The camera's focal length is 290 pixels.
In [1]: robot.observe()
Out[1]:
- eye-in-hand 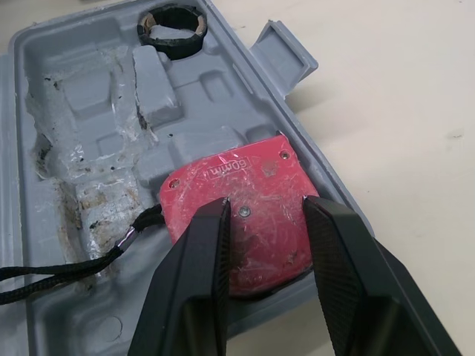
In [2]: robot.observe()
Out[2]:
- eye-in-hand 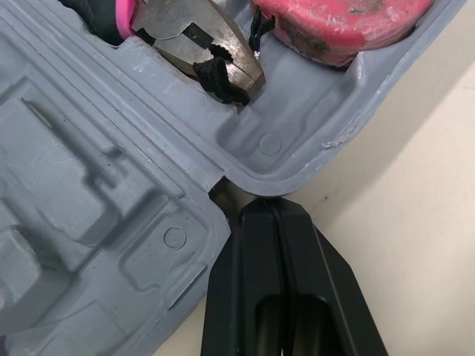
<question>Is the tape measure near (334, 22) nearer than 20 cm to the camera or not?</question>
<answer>Yes</answer>
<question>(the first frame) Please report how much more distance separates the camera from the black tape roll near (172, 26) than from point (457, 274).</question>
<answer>8.3 cm</answer>
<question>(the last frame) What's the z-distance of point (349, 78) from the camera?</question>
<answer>10.0 cm</answer>
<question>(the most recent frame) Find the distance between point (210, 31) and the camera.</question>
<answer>10.7 cm</answer>
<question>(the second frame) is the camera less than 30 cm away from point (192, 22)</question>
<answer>Yes</answer>
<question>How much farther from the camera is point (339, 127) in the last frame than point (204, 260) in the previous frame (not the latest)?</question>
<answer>2.3 cm</answer>
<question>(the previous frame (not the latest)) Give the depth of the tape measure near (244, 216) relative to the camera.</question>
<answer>10.5 cm</answer>
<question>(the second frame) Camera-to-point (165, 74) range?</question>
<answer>10.4 cm</answer>
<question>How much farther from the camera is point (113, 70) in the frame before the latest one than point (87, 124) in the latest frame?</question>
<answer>7.3 cm</answer>
